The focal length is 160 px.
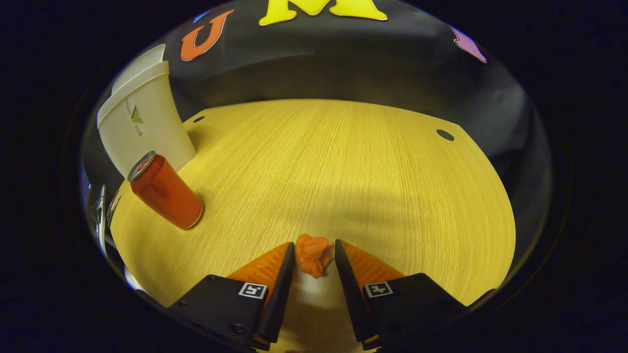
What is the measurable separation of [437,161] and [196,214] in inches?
15.45

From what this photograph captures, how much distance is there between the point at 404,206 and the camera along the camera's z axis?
0.17 meters

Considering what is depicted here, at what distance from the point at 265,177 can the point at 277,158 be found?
0.150 ft

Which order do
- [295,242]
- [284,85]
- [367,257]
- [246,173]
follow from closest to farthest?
[367,257], [295,242], [246,173], [284,85]

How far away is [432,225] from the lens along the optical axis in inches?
5.78

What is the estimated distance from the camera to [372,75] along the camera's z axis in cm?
32.2

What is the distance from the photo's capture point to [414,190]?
18.5cm

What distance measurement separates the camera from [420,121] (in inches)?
13.09

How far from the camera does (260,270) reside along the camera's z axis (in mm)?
90

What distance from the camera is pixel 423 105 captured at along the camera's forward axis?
350 millimetres

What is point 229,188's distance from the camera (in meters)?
0.20

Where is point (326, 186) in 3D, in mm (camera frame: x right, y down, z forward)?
(12, 7, 198)

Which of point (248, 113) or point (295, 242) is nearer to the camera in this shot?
point (295, 242)

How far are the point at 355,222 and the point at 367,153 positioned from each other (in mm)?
136

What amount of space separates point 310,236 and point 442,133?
0.42 m

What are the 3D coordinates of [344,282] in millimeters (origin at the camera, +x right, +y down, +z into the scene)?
(19, 78, 85)

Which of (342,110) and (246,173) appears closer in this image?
(246,173)

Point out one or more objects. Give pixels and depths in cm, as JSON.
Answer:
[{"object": "crumpled paper", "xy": [312, 254], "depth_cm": 12.2}, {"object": "worktop", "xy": [344, 162], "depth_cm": 22.8}]
